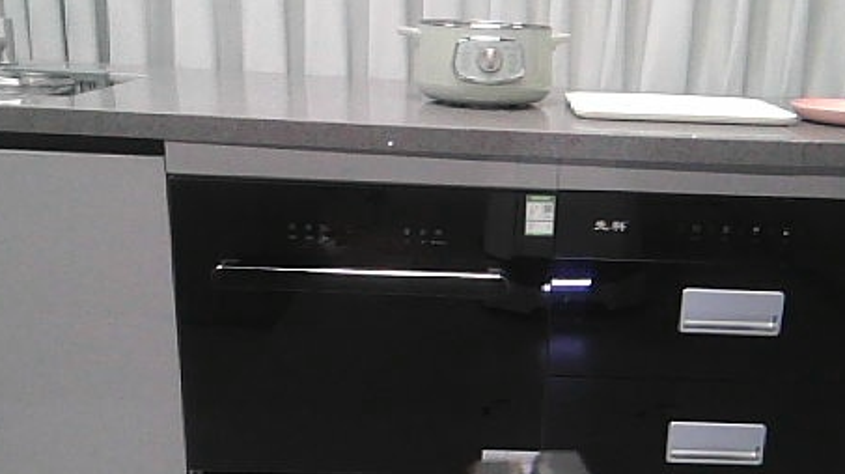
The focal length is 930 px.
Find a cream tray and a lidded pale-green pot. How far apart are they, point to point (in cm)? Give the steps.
Cream tray: at (681, 105), depth ≈ 168.3 cm
Lidded pale-green pot: at (487, 60), depth ≈ 152.8 cm
Difference in the image plane ≈ 34.9 cm
Depth difference = 168.3 - 152.8 = 15.5 cm
Total distance = sqrt(difference in the image plane^2 + depth difference^2) = sqrt(34.9^2 + 15.5^2) = 38.2 cm
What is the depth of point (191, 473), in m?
1.557
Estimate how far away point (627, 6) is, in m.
1.944
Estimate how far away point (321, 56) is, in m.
1.968
